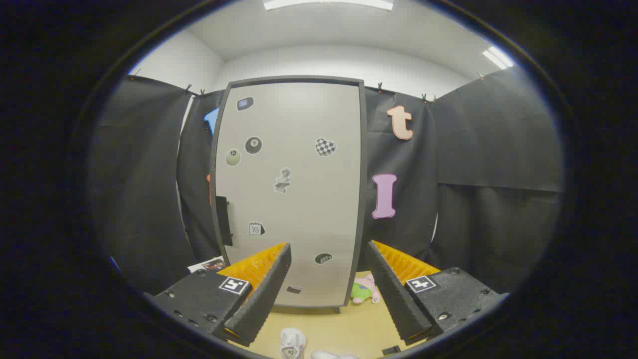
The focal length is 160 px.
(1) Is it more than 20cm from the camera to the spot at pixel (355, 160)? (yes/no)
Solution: yes
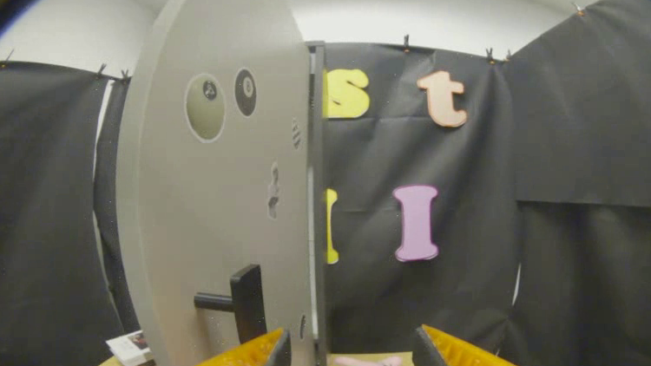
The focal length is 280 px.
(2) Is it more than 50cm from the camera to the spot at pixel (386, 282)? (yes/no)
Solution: yes
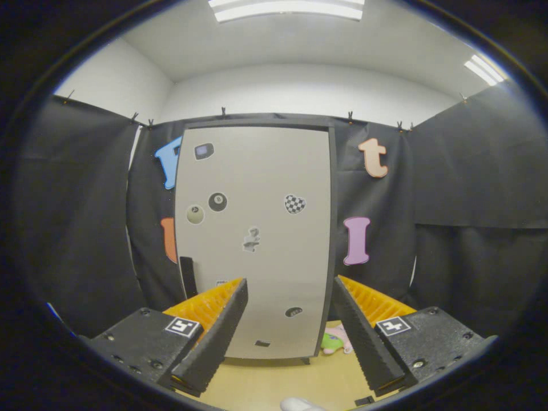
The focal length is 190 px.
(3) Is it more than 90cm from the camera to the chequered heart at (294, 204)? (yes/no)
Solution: no
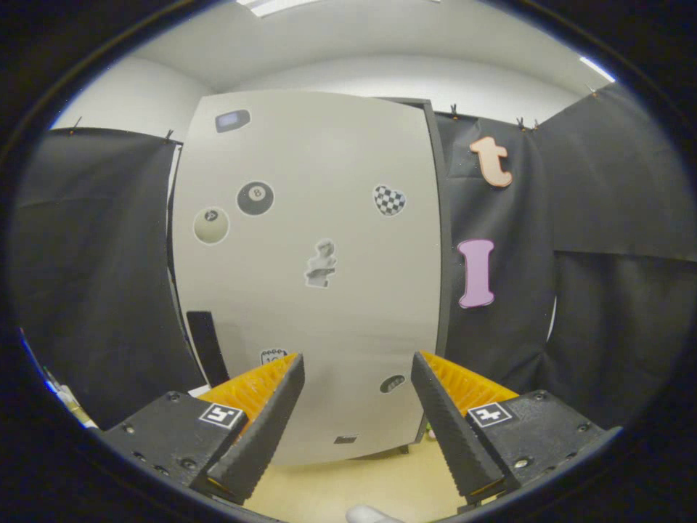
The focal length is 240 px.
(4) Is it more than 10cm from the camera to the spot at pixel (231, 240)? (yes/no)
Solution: yes
